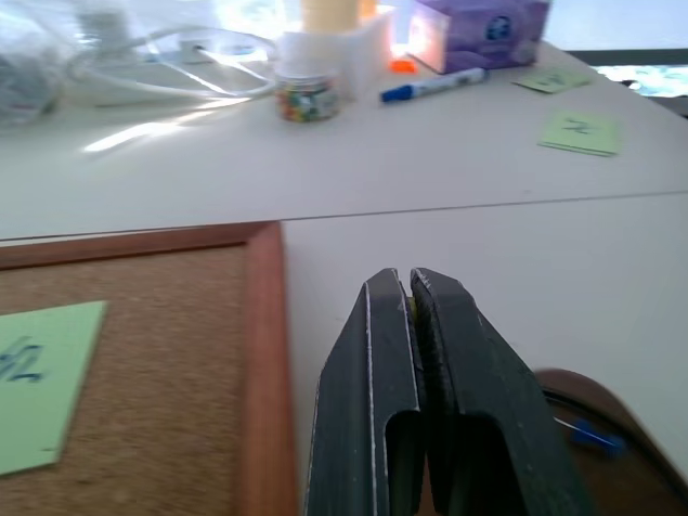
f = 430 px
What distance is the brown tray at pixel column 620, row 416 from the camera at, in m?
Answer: About 0.146 metres
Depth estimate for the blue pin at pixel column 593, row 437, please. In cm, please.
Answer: About 14.0 centimetres
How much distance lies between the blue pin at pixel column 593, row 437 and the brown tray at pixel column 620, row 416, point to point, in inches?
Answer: About 0.6 inches
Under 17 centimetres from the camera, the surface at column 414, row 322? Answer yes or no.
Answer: Yes
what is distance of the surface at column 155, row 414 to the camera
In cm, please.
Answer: About 15.0 centimetres
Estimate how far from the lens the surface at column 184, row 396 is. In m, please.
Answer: About 0.156 metres
